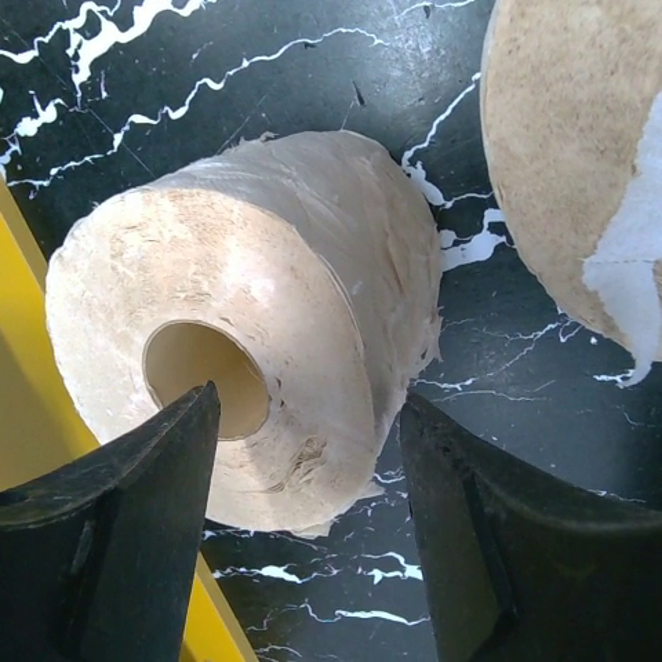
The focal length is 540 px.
Input: The arm must reach the tan roll seen at 613,116, starting from the loose-sheet roll seen at 272,272; which direction across the image is that, left or right?
Output: right
Input: To start with the rightmost of the two items in the image, which should the arm pick up, the tan roll seen at 613,116 or the loose-sheet roll seen at 272,272?
Output: the tan roll
